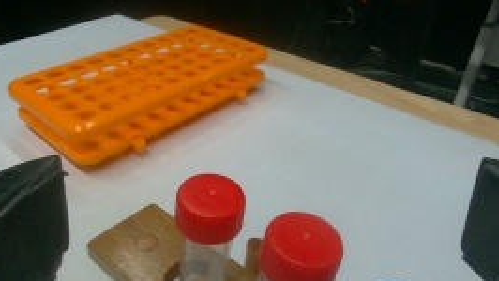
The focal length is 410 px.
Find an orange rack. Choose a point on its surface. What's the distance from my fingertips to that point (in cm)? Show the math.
Where the fingertips would meet: pixel (254, 173), depth ≈ 11.2 cm
Orange rack: pixel (105, 100), depth ≈ 35.0 cm
Ahead = object depth − fingertip depth = 35.0 − 11.2 = 23.8 cm
Right of the fingertips ≈ -10.9 cm
Down from the fingertips ≈ -4.9 cm
Distance = √(ahead² + right² + down²) = √(23.8² + (-10.9)² + (-4.9)²) = 26.6 cm
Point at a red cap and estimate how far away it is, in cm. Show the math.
Pixel: (211, 197)
Edge pixels: (211, 175), (211, 244)
Size in the image = 244 − 175 = 69 px
Physical size ≈ 2.1 cm
Depth = focal length × physical size / size in the image = 410 × 2.1 / 69 = 12.5 cm
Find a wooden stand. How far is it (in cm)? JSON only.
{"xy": [136, 250], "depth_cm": 16.2}
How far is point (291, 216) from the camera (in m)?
0.111
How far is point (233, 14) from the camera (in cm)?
171.6
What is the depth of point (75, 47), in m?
0.576
